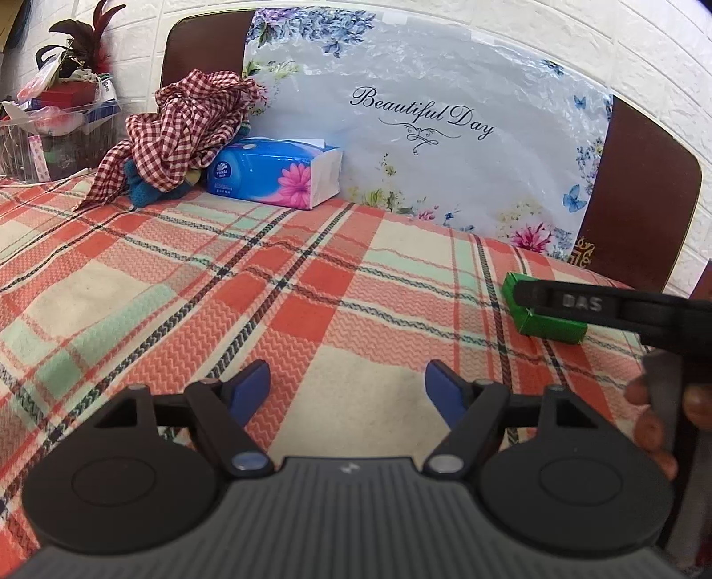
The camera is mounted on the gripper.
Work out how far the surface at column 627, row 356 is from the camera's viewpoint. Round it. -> approximately 21 centimeters
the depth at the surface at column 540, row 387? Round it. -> approximately 17 centimeters
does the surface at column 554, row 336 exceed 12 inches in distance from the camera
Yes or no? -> no
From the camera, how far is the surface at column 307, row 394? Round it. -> approximately 15 centimeters
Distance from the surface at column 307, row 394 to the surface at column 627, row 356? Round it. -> approximately 28 centimeters
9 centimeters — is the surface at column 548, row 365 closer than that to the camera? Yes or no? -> no
